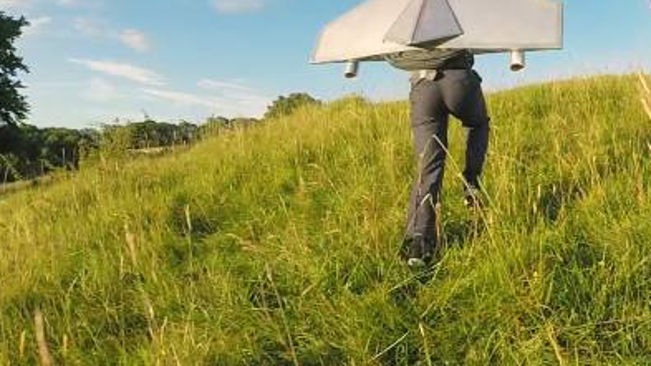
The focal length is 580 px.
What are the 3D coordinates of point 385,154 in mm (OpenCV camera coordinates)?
(598, -289, 5882)

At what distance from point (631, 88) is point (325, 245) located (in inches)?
234

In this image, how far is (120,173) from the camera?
671cm

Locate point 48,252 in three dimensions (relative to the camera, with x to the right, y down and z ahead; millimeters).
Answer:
(-2234, 558, 4705)

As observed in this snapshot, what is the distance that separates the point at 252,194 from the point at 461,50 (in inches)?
106

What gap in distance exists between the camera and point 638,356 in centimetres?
263

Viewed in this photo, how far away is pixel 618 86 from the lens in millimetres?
8166

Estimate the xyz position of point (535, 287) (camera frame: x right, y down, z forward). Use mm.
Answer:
(1084, 534, 3069)

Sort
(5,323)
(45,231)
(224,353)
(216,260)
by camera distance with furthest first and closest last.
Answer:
(45,231)
(216,260)
(5,323)
(224,353)

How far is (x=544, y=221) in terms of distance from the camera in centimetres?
378

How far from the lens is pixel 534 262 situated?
130 inches

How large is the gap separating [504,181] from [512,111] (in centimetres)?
393

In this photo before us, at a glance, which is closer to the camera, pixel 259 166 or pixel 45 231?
pixel 45 231

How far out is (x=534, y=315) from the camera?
2933 mm

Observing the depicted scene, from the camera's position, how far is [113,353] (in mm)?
3252

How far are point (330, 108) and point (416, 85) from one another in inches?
239

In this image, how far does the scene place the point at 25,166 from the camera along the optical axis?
1820 cm

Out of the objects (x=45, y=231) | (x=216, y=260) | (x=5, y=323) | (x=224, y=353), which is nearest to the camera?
(x=224, y=353)

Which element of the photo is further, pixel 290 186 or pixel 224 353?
pixel 290 186

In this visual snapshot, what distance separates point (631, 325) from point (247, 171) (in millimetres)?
4286

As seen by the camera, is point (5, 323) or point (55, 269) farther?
point (55, 269)

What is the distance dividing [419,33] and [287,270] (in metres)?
1.72

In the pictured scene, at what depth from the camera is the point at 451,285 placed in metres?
3.33
